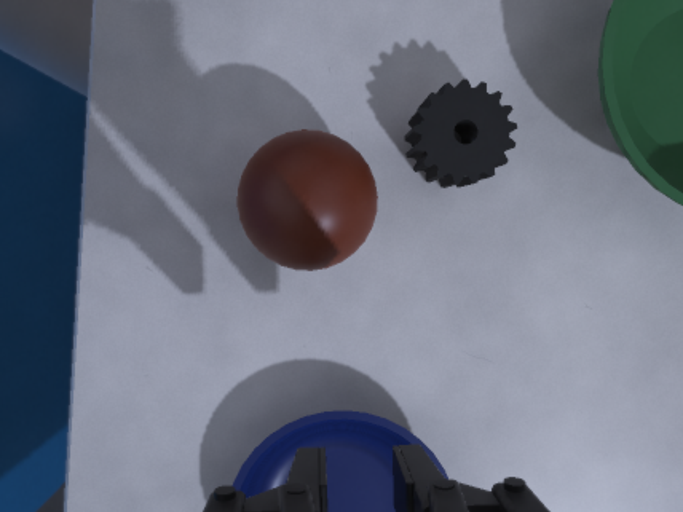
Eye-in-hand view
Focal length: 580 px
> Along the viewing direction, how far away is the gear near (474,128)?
~0.197 m
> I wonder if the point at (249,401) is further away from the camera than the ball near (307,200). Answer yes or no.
yes
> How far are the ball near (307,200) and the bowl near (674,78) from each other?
~0.145 m
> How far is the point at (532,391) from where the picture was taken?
~0.223 m
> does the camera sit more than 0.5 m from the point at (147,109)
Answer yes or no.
no
